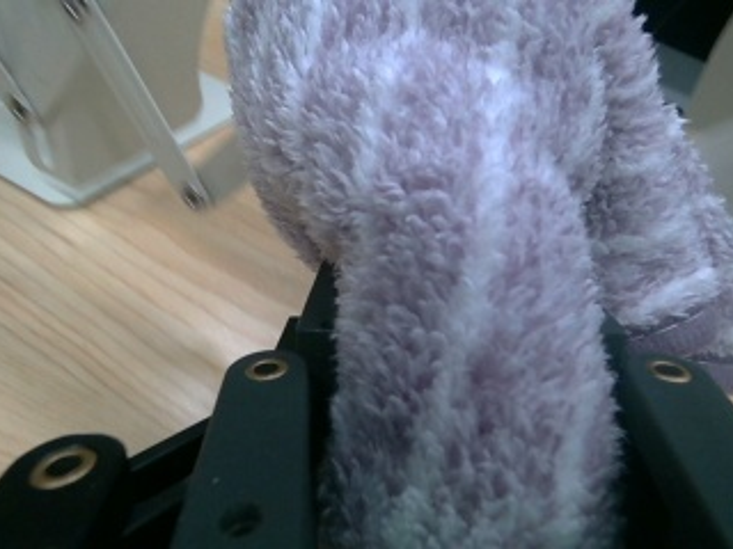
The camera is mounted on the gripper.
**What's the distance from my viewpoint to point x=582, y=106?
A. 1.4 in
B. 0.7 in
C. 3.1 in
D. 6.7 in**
C. 3.1 in

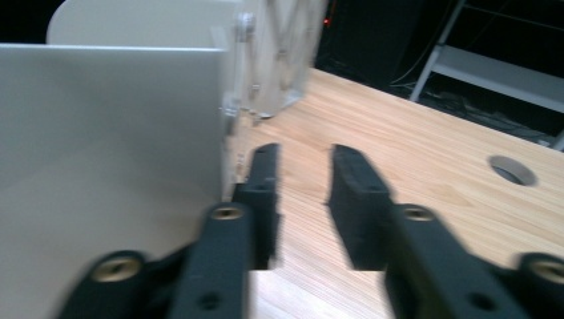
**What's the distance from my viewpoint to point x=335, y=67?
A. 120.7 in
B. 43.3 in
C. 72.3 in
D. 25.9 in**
C. 72.3 in

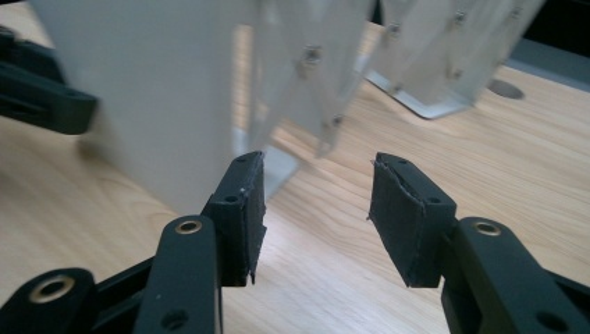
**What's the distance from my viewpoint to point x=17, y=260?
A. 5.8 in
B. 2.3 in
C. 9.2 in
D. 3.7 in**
A. 5.8 in

